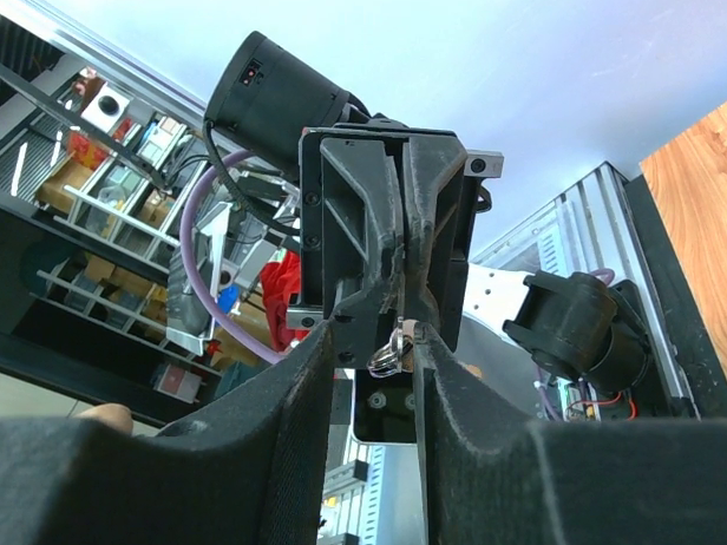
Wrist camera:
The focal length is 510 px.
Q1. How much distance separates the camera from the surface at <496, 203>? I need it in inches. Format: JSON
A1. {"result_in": 30.2}

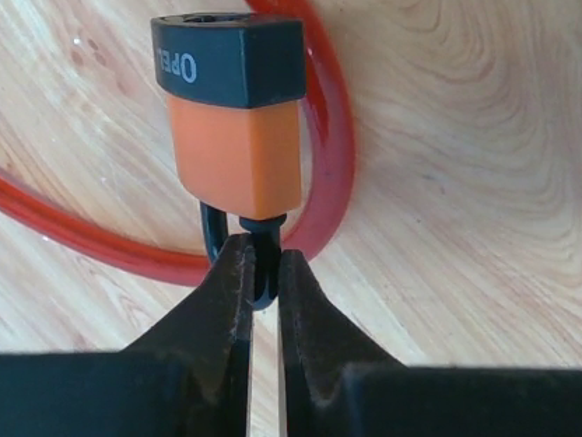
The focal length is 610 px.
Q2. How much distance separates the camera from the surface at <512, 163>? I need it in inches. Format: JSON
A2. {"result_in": 6.2}

